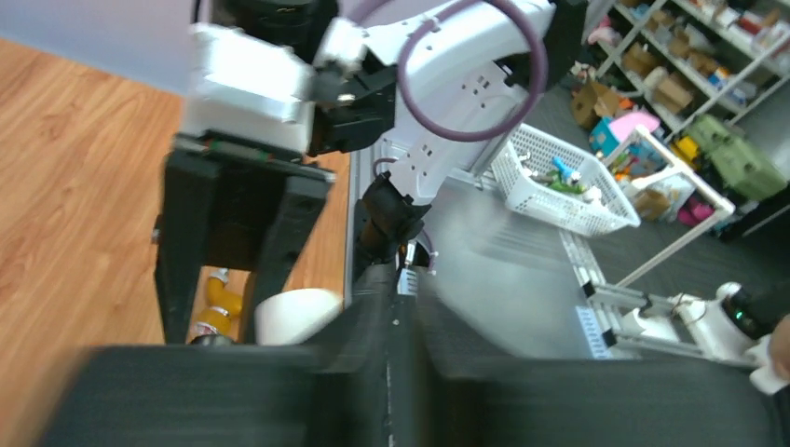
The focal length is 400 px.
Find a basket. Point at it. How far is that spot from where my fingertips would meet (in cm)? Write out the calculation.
Where the fingertips would meet: pixel (398, 274), depth ≈ 14.9 cm
Basket: pixel (558, 209), depth ≈ 89.5 cm
Ahead = object depth − fingertip depth = 89.5 − 14.9 = 74.6 cm
Right of the fingertips ≈ 34.9 cm
Down from the fingertips ≈ -5.8 cm
Distance = √(ahead² + right² + down²) = √(74.6² + 34.9² + (-5.8)²) = 82.6 cm
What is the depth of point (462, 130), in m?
0.478
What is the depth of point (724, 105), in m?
3.708
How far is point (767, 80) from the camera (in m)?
3.556
